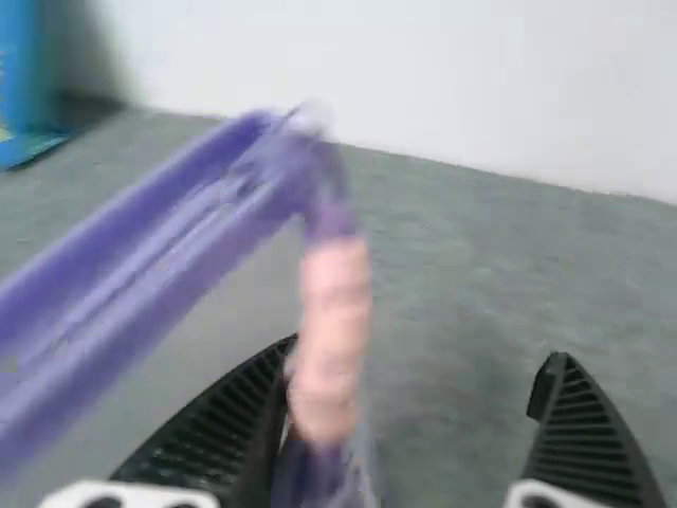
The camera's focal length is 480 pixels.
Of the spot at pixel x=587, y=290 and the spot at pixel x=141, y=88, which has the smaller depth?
The spot at pixel x=587, y=290

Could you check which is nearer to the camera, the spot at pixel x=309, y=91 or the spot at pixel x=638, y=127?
The spot at pixel x=638, y=127

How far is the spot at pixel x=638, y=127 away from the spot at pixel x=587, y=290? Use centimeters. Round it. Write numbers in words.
Fifteen centimetres

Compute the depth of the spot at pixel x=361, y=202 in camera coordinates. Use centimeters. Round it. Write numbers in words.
Forty centimetres

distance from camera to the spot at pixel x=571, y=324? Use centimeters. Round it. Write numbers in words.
Thirty-two centimetres

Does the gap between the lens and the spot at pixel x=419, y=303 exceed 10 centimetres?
Yes

